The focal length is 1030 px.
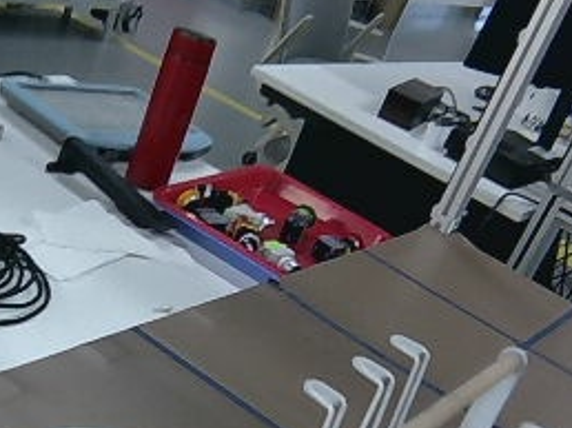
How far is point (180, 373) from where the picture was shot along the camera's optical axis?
905mm

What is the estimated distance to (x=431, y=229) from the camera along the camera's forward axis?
1.514m

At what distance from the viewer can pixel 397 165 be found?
7.337 feet

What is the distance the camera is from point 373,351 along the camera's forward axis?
3.597 ft

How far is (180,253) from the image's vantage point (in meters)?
1.311

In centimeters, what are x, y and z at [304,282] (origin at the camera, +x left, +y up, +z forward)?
(-2.1, -7.9, 118.3)

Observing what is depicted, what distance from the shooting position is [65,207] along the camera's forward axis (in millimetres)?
1309

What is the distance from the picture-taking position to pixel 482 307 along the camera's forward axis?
132.4 centimetres

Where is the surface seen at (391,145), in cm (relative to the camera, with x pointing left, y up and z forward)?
(-21.0, 13.5, 214.5)

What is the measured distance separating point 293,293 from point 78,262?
0.255 m

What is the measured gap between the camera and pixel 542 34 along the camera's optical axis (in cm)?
141.5

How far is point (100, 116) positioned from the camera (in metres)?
1.560

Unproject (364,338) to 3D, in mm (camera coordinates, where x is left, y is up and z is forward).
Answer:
(-85, -134, 1115)
